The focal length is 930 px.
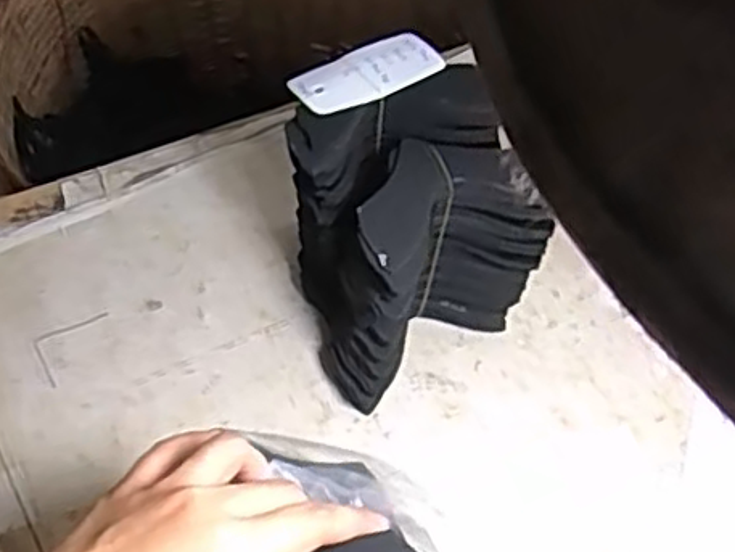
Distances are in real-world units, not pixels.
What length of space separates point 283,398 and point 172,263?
0.151m

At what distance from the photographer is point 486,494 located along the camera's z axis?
0.648 meters

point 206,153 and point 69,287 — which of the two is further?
point 206,153

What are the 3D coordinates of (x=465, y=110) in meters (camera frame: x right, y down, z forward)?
(0.067, -0.113, 0.639)

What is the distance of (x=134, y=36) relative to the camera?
1643 millimetres

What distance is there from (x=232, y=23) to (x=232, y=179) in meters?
1.001

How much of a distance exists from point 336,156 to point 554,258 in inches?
10.06

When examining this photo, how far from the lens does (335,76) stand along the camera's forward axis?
0.640m

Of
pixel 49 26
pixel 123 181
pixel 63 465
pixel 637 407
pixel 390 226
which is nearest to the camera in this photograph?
pixel 390 226

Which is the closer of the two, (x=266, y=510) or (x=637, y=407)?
(x=266, y=510)

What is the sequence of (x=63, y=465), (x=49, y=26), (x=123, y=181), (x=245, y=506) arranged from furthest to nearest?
1. (x=49, y=26)
2. (x=123, y=181)
3. (x=63, y=465)
4. (x=245, y=506)

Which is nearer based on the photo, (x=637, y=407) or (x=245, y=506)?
(x=245, y=506)

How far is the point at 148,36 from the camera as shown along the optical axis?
1.653 metres

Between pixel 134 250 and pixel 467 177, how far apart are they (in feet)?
0.938

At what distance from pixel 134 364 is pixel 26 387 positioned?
78 millimetres

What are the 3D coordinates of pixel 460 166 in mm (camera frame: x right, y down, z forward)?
(61, -72, 618)

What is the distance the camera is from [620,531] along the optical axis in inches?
24.92

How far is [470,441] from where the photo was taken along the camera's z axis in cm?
66.9

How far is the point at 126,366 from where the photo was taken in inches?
26.76

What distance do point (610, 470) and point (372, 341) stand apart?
0.645 ft

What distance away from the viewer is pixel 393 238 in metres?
0.569

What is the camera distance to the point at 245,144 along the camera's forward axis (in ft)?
2.659

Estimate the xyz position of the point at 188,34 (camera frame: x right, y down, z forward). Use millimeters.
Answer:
(-330, -446, 1697)
